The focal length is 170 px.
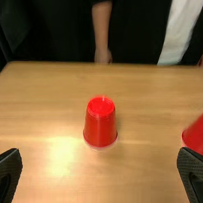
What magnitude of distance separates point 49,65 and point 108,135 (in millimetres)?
420

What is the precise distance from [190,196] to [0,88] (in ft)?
2.081

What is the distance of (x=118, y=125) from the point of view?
47.0cm

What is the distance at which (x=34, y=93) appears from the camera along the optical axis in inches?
21.73

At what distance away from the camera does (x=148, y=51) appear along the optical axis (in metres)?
0.681

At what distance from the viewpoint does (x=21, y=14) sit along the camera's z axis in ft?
1.973

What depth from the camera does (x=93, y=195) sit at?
344 millimetres

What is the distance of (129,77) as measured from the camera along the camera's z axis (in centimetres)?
62.0

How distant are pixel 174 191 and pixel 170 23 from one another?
1.778ft

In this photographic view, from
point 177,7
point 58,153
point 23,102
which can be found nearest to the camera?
point 58,153

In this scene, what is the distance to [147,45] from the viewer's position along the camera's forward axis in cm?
66.3

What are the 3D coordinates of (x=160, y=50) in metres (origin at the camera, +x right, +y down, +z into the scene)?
(0.241, -0.206, 0.674)

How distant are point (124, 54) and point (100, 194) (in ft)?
1.764

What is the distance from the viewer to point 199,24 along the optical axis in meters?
0.600

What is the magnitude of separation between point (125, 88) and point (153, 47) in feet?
0.765

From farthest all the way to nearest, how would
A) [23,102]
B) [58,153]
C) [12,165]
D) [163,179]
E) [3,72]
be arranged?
[3,72] > [23,102] > [58,153] > [163,179] > [12,165]

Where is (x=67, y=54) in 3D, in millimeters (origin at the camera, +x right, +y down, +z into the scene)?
(-147, -206, 717)

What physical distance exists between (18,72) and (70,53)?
0.225 meters

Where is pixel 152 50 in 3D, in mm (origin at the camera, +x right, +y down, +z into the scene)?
(208, -207, 678)

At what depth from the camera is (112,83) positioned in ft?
1.955

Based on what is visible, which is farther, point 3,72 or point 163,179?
point 3,72

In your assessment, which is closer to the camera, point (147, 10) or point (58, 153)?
point (58, 153)
